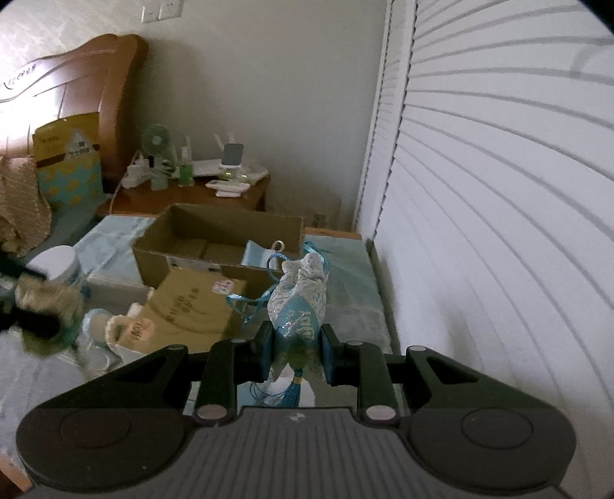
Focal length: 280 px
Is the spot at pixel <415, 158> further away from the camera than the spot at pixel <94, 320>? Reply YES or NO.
YES
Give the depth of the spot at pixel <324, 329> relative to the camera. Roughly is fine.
127 millimeters
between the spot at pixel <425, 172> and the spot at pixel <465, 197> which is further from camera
the spot at pixel <425, 172>
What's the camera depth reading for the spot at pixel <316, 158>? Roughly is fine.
979 millimeters
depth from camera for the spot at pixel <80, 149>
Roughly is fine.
684 millimeters
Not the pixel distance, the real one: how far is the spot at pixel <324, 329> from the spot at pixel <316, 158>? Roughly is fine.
945 millimeters
